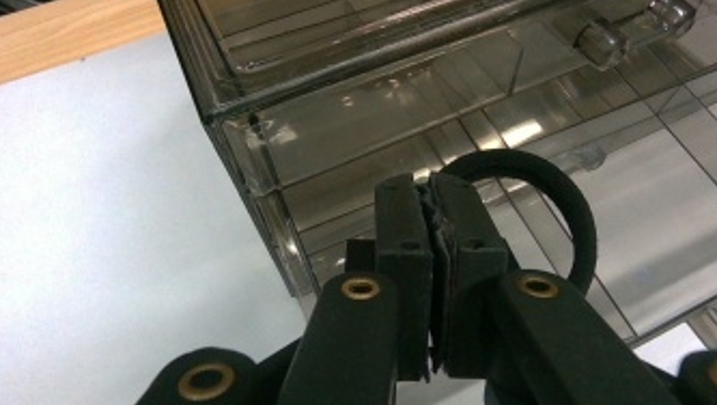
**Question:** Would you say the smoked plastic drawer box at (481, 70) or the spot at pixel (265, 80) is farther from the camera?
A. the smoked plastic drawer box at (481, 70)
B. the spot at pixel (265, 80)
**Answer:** A.

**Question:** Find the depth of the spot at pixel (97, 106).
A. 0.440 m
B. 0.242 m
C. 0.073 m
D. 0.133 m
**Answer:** B.

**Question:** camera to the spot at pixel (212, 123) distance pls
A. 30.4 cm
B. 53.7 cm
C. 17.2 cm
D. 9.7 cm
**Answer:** D.

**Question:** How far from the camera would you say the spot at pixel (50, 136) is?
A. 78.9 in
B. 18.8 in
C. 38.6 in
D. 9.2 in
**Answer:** D.

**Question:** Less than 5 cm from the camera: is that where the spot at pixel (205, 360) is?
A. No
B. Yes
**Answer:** A.

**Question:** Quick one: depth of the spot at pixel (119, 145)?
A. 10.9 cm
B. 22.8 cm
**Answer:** B.

